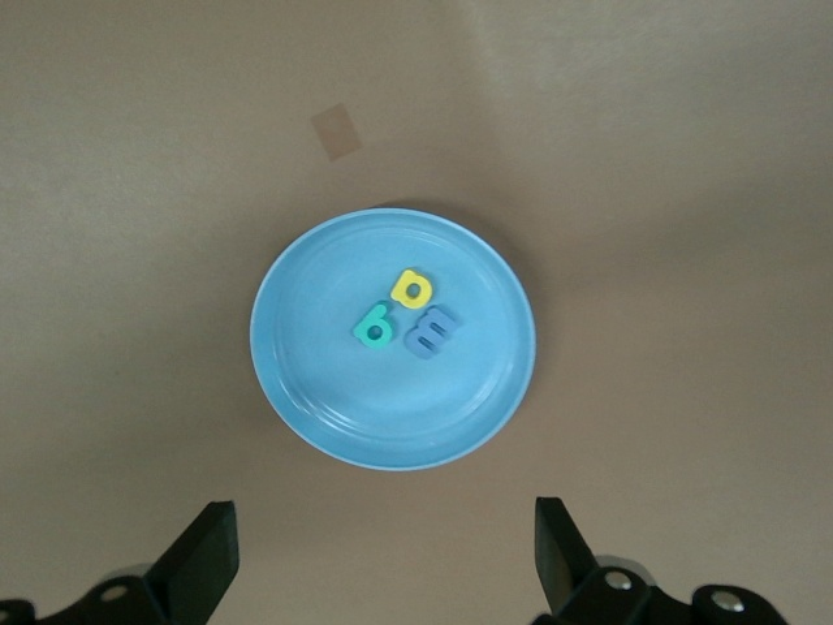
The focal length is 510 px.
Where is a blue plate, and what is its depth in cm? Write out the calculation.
Pixel: (404, 389)
Endpoints: (251, 339), (534, 339)
Apparent size = 534 − 251 = 283 px
Physical size ≈ 19.5 cm
Depth = focal length × physical size / apparent size = 510 × 19.5 / 283 = 35.1 cm
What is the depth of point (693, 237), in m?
0.344
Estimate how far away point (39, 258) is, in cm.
35.7
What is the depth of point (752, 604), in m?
0.093
